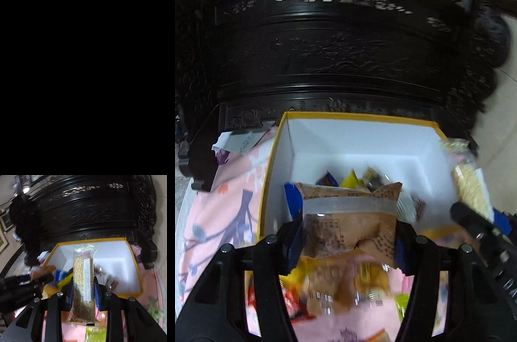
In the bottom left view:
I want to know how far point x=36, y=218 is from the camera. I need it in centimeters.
About 38.3cm.

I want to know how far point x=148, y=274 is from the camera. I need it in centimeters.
About 26.0cm.

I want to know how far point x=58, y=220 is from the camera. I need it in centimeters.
About 39.2cm.

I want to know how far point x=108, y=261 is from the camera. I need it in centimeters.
About 37.1cm.

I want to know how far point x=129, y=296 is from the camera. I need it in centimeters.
About 13.9cm.

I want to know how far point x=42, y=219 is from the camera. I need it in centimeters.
About 39.1cm.

